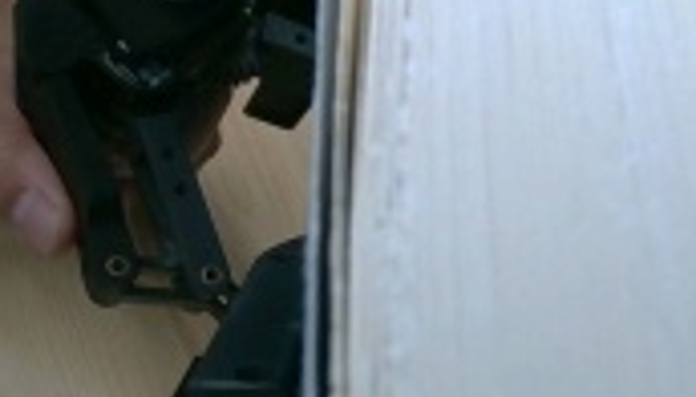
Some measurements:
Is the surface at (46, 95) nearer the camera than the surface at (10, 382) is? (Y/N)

Y

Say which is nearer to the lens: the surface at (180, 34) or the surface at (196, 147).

surface at (180, 34)

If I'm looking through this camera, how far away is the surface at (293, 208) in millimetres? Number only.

364

